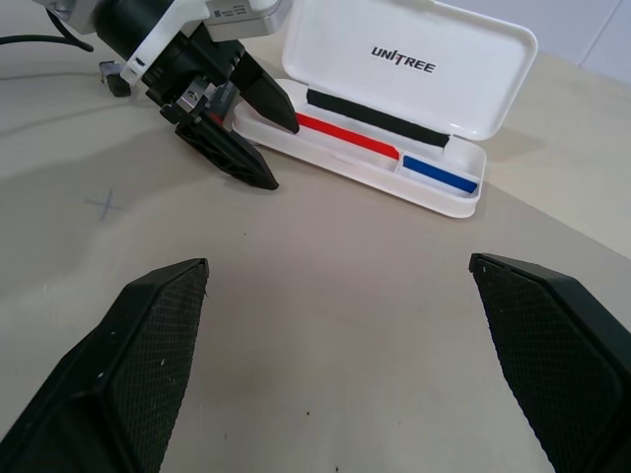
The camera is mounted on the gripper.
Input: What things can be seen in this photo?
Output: A robot gripper, an open white case, red, blue and black items in the case, a tabletop, and two dark gripper jaws
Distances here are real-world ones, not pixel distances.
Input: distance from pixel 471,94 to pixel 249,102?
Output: The 3D distance between pixel 471,94 and pixel 249,102 comes to 17.8 cm.
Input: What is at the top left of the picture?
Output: It is a robot arm with a black gripper.
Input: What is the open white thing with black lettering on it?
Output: A pencil case or storage box
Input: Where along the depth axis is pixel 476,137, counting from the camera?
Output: The distance between the lens and pixel 476,137 is 32.8 cm.
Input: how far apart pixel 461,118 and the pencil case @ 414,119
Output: A string stretched from pixel 461,118 to the pencil case @ 414,119 would measure 3.9 cm.
